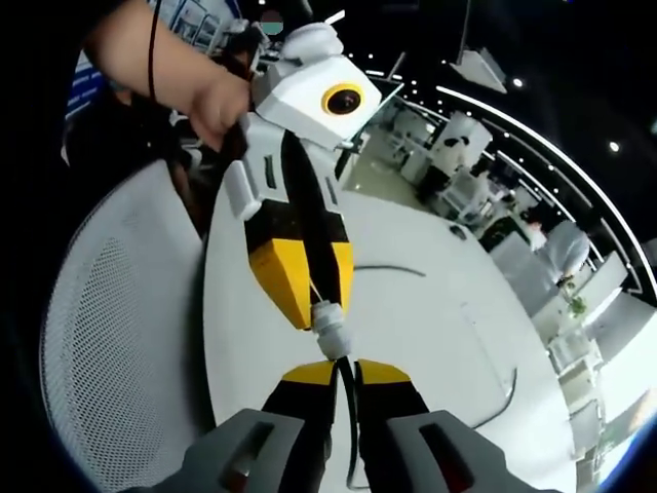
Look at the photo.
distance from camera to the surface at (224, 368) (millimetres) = 207
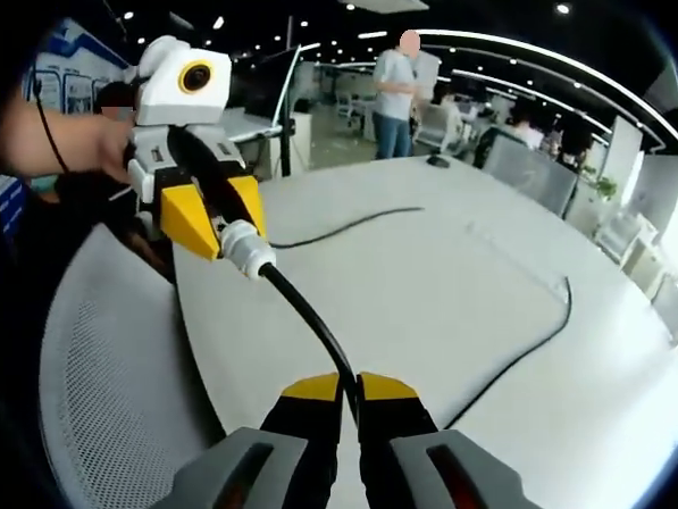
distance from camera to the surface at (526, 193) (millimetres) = 804
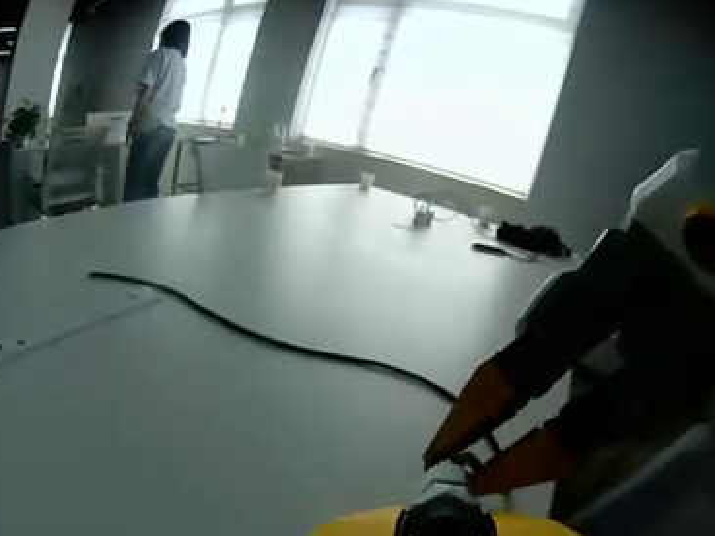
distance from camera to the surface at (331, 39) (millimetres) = 2818
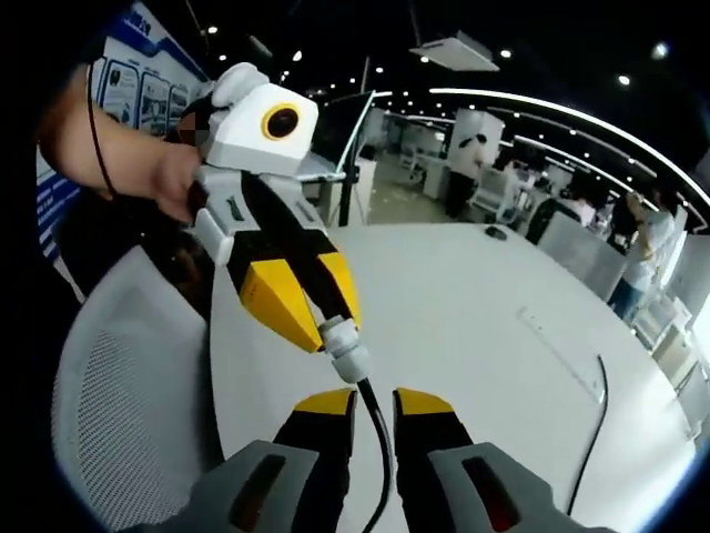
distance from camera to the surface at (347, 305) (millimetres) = 128
